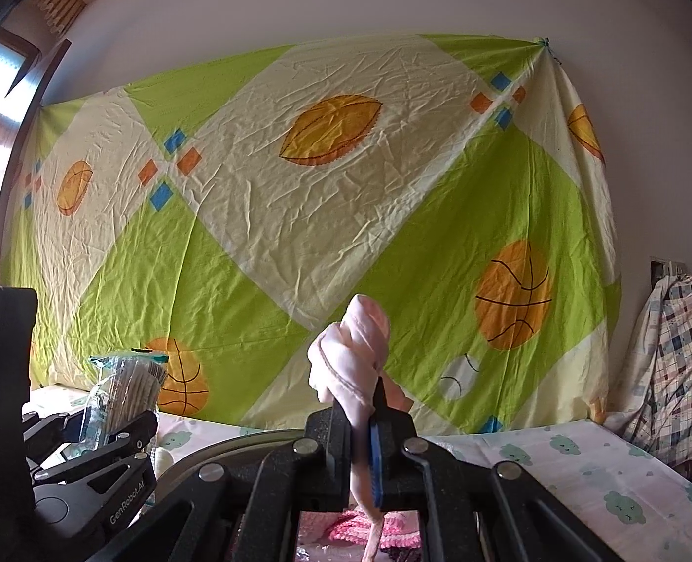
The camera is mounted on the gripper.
The camera is separated from the surface at (522,473) by 5.6cm.
In camera coordinates, the surface at (333,389) has a depth of 10.5cm.
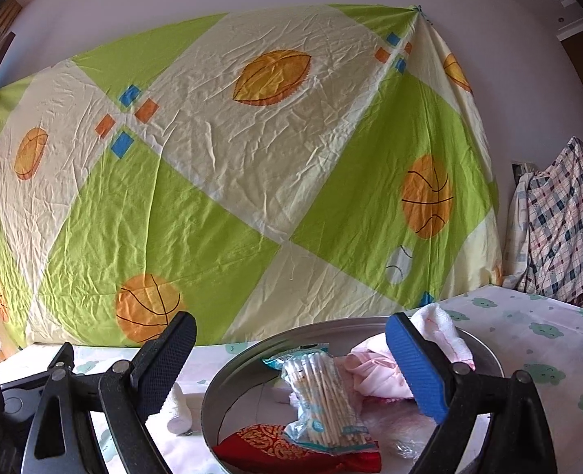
The camera is separated from the surface at (222,176) by 36.9cm.
In camera coordinates, the surface at (117,214) has a depth of 34.4cm.
